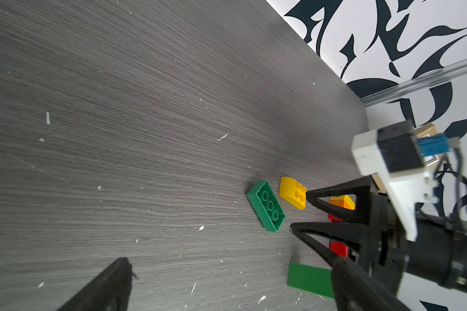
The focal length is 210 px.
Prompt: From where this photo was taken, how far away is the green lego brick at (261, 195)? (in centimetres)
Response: Somewhere near 29.5 centimetres.

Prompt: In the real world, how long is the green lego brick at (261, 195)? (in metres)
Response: Looks like 0.069 metres.

